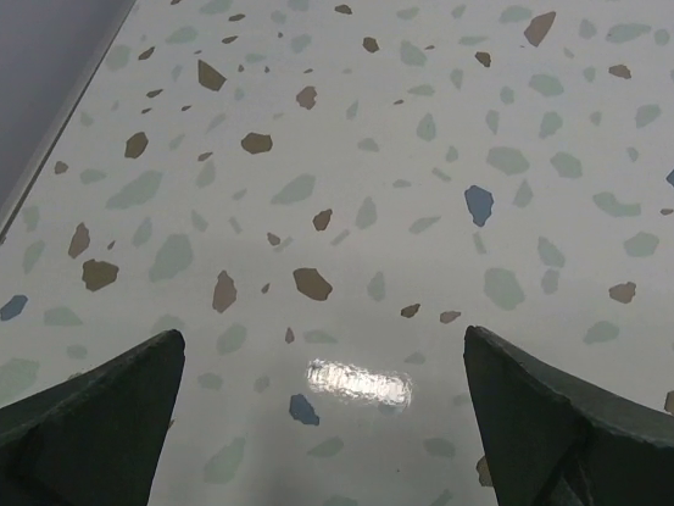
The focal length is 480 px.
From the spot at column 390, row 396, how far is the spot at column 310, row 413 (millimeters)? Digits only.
33
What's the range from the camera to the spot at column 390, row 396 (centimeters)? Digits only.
18.8
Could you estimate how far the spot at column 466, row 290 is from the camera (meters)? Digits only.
0.201
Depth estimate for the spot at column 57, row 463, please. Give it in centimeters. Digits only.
8.4
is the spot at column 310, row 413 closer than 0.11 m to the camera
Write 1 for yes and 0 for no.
0
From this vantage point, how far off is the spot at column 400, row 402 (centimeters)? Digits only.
18.6
